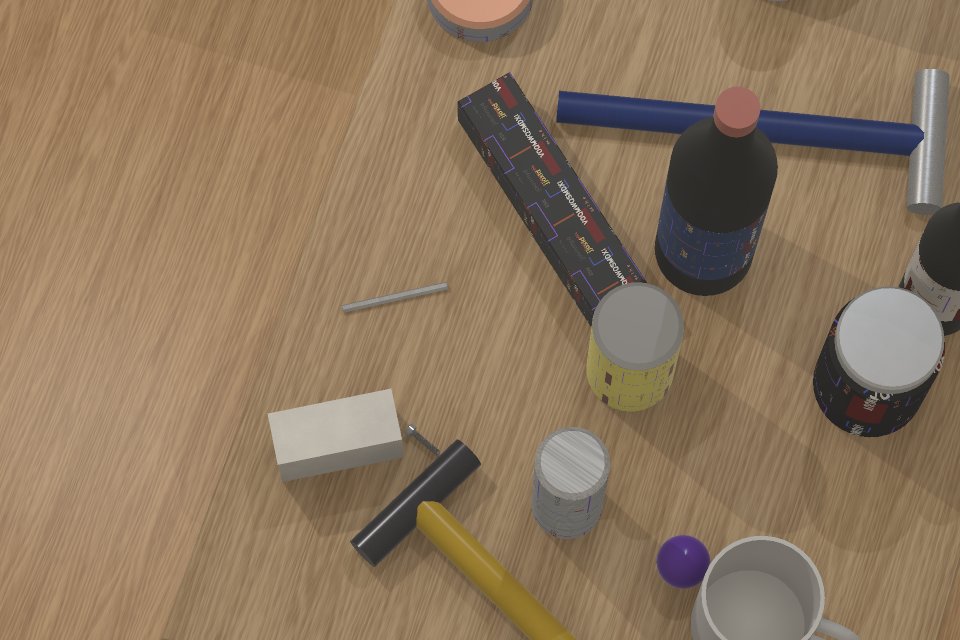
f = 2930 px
What's the range from the camera to the ball near <683, 561>? Give it in metres.

I'd estimate 2.14 metres.

how far point <313, 342> from the bolt near <420, 439>
Give it in metres.

It comes to 0.11 metres.

Which sits closer to the camera, point <236, 412> or the jar near <879, 361>, in this frame?

The jar near <879, 361>.

what's the real distance the bottle near <716, 197> to the ball near <683, 561>
Give it in metres.

About 0.28 metres, straight-line.

I'd like to know the distance between point <557, 501> and the jar near <879, 361>. Give it in metres.

Straight line: 0.25 metres.

